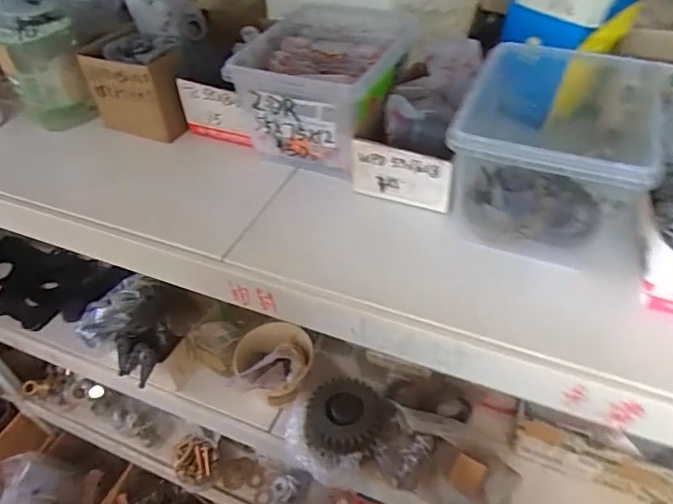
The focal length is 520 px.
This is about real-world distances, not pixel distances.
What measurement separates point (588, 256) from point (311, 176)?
299 millimetres

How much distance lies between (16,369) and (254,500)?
0.572 meters

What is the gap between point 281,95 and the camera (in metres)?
0.530

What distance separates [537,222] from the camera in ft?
1.513

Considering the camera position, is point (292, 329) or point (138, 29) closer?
point (138, 29)

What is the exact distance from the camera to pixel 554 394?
0.425 m

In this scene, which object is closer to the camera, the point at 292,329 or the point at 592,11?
the point at 592,11

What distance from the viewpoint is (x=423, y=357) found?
1.532 ft

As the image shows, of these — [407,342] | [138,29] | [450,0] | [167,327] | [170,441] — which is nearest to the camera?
[407,342]

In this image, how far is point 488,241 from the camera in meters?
0.504

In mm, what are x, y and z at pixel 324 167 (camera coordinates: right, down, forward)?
(-13, -94, 585)

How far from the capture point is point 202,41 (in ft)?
1.981

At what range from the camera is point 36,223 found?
1.857ft

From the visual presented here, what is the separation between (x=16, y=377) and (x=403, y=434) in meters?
0.864

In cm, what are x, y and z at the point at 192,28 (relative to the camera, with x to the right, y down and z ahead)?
(-16.6, -26.0, 60.8)

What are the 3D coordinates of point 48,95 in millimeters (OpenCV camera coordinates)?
(-357, -194, 653)

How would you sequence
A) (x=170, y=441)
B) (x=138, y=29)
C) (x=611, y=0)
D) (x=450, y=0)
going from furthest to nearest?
(x=170, y=441)
(x=450, y=0)
(x=138, y=29)
(x=611, y=0)

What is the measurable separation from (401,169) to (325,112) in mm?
96

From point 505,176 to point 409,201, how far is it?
133 millimetres

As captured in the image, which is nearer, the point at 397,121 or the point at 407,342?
the point at 407,342

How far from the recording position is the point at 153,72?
59.4 cm

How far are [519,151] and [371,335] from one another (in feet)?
0.652

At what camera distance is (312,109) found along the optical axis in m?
0.530
